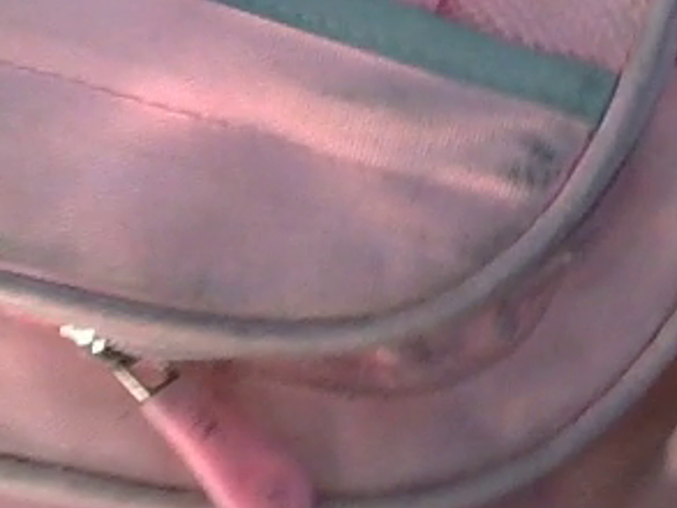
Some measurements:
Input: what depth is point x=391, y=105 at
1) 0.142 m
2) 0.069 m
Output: 1
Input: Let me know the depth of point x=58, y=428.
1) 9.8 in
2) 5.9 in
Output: 2
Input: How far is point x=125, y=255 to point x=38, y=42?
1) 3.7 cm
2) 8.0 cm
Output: 1
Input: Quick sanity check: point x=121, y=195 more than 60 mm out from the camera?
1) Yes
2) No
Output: 1
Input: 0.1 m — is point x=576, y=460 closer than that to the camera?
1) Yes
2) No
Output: 2
